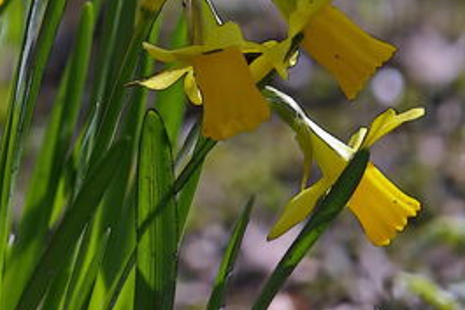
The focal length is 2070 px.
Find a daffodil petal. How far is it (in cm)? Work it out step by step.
Location: (299, 209)
Edge pixels: (267, 239), (329, 181)
Size in the image = sqrt((329 - 267)**2 + (239 - 181)**2) = 85 px
Actual size ~ 2.1 cm
Depth = focal length * actual size / size in the image = 2070 * 2.1 / 85 = 51.1 cm
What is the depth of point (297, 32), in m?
0.51
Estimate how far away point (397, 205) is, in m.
0.52
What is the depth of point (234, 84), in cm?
49.8
